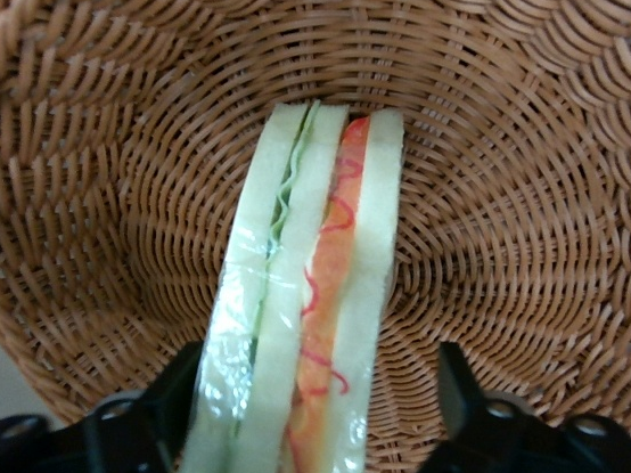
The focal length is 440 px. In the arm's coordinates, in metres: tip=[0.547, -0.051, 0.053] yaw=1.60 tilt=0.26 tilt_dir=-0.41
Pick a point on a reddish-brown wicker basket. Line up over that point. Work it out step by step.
Reddish-brown wicker basket: pixel (538, 219)
Spot straight below the gripper: (326, 353)
Offset right in the picture ≈ 0.081 m
Offset up in the picture ≈ 0.039 m
Picture right, in the arm's axes = (cos(yaw), sin(yaw)) = (cos(1.60), sin(1.60)) = (-0.029, 1.000)
Picture up, in the arm's axes = (-sin(yaw), cos(yaw)) = (-1.000, -0.029)
Move = offset right × picture right + offset up × picture up = 0.081 × (-0.029, 1.000) + 0.039 × (-1.000, -0.029) = (-0.041, 0.080) m
New position = tip + move = (0.547, -0.051) + (-0.041, 0.080) = (0.506, 0.029) m
Distance to move = √((-0.041)² + 0.080²) = 0.090 m
Lined up already (within 0.02 m)? 0.090 ≥ 0.02, so no
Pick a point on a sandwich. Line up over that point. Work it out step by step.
Sandwich: pixel (310, 308)
Spot straight below the gripper: (326, 353)
Offset right in the picture ≈ 0.001 m
Offset up in the picture ≈ 0.037 m
Picture right, in the arm's axes = (cos(yaw), sin(yaw)) = (cos(1.60), sin(1.60)) = (-0.029, 1.000)
Picture up, in the arm's axes = (-sin(yaw), cos(yaw)) = (-1.000, -0.029)
Move = offset right × picture right + offset up × picture up = 0.001 × (-0.029, 1.000) + 0.037 × (-1.000, -0.029) = (-0.037, 0.000) m
New position = tip + move = (0.547, -0.051) + (-0.037, 0.000) = (0.510, -0.051) m
Distance to move = √((-0.037)² + 0.000²) = 0.037 m
Lined up already (within 0.02 m)? 0.037 ≥ 0.02, so no
